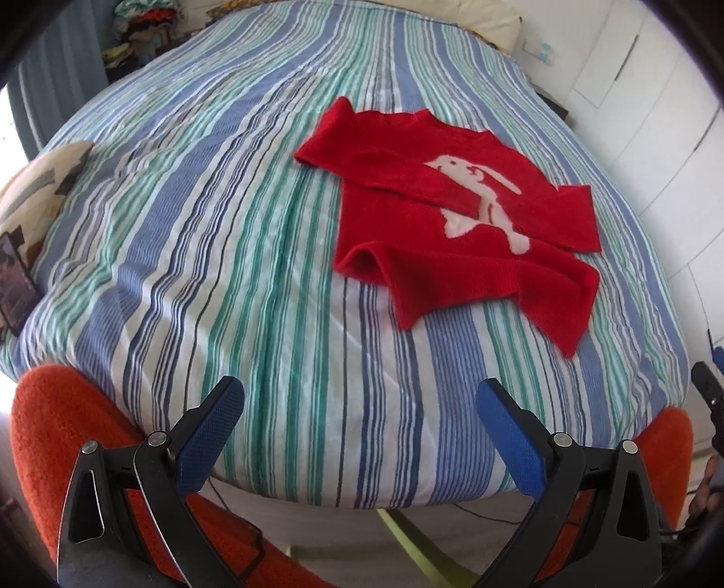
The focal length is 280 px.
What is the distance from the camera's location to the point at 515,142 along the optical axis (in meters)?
0.473

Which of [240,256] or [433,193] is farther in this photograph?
[433,193]

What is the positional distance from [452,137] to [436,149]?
7.6 cm

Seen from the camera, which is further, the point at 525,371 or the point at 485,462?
the point at 525,371

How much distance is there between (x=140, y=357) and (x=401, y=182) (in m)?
0.349

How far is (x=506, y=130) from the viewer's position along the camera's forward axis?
50.1 cm

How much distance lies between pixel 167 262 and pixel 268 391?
171 mm

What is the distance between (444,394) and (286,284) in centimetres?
16.8

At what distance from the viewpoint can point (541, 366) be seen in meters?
0.242

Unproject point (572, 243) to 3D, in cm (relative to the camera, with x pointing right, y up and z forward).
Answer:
(34.1, 9.2, 33.9)

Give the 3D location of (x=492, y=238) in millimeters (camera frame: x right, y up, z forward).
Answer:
(161, 76, 301)

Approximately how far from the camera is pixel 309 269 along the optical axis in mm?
257

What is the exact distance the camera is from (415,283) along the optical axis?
9.90 inches

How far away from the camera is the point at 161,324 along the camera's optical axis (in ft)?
0.668

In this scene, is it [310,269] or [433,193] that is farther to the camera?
[433,193]

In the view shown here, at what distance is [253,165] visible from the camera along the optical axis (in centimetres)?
31.4

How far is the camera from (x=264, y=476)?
170 millimetres

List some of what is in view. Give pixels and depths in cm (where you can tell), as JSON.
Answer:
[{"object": "small red sweater", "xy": [457, 235], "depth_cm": 30.2}, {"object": "orange seat", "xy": [59, 425]}, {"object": "patterned cushion", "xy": [41, 181]}, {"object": "striped bed", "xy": [254, 253], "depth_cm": 25.5}]
